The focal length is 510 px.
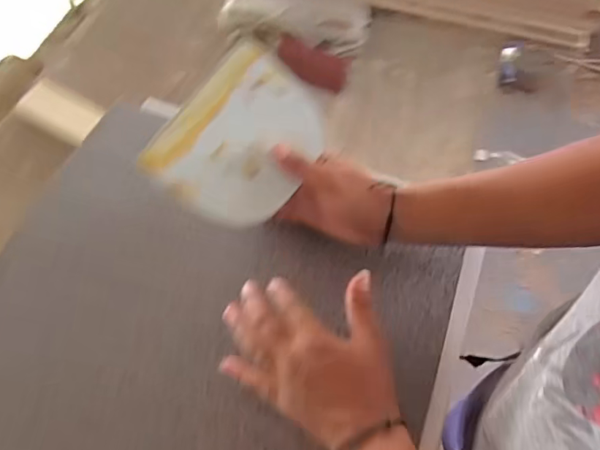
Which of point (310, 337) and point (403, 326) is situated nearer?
point (310, 337)

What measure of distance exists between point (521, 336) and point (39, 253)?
1230 mm

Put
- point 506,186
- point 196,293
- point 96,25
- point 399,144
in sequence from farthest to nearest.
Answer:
point 96,25, point 399,144, point 196,293, point 506,186

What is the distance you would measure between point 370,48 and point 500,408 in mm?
532

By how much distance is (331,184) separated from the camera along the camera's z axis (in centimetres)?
43.2

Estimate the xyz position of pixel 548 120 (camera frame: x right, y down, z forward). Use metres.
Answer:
(0.805, -0.340, 1.639)

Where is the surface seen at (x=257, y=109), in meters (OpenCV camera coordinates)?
(-0.038, -0.103, 0.452)

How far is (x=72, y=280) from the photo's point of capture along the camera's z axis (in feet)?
1.866

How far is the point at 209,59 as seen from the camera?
75.9 cm

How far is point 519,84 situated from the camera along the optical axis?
164.9 centimetres

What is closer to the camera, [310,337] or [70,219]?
[310,337]

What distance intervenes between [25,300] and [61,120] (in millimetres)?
234

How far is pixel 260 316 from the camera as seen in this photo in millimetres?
405

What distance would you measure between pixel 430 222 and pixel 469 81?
1.165ft

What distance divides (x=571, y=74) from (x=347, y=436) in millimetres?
1696

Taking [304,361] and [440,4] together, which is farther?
[440,4]

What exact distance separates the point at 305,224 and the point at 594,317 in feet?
0.923

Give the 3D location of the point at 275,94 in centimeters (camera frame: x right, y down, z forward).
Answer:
(-2.2, -11.8, 45.7)

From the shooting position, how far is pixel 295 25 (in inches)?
27.95

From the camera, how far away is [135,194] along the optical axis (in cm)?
55.0

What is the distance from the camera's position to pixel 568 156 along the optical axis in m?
0.409

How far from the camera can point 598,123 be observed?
1649 mm

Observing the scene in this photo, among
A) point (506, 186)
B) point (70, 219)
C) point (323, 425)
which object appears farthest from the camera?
point (70, 219)
